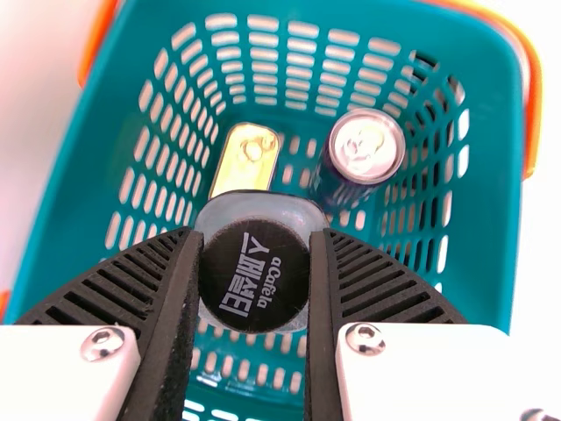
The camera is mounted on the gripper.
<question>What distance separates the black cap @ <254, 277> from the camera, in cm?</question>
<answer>Somewhere near 11.4 cm.</answer>
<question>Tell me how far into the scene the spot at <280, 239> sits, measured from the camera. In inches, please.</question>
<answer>It's about 4.5 in away.</answer>
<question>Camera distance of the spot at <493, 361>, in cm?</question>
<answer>The depth is 6.1 cm.</answer>
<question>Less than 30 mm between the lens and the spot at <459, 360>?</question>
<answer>no</answer>
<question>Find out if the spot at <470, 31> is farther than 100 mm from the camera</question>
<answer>yes</answer>
